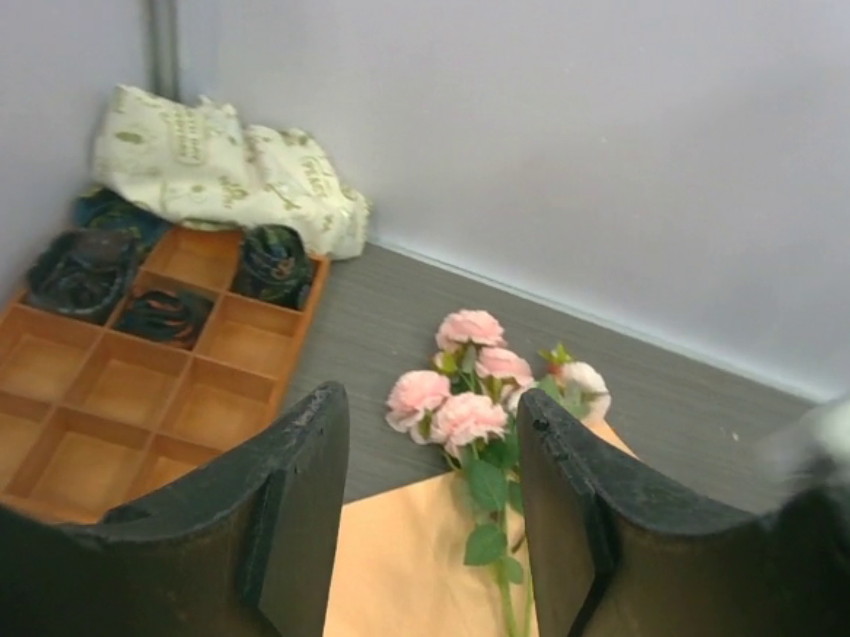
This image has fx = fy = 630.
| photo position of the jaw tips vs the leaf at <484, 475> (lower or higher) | Higher. |
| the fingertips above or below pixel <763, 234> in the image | Below. |
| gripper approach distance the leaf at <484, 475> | 184mm. |
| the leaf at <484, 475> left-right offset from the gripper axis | Right 44mm. |
